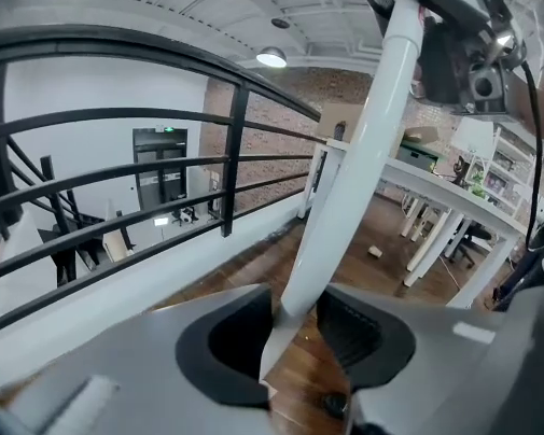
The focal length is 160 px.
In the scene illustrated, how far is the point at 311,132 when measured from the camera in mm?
3295

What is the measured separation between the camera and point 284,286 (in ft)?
2.866

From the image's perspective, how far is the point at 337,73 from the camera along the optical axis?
98.03 inches

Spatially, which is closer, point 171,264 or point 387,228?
point 171,264

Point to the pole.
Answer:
(359, 163)

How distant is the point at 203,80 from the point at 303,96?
13.183 feet

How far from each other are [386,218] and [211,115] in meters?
2.407

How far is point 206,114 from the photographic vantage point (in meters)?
0.547

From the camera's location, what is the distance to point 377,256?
1.206 meters

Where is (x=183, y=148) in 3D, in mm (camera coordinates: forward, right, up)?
(5455, -3351, 2530)

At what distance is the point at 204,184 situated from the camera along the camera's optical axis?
588.1cm

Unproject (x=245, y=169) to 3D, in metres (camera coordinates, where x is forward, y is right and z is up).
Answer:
(4.797, -0.833, 1.446)

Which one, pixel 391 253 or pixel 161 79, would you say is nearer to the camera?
pixel 391 253

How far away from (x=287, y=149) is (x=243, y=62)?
306.8 centimetres

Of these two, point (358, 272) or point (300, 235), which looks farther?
point (300, 235)

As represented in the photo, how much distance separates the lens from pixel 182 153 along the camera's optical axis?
5.571 m

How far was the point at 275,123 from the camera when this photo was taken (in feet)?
12.230

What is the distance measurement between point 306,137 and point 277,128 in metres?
0.453
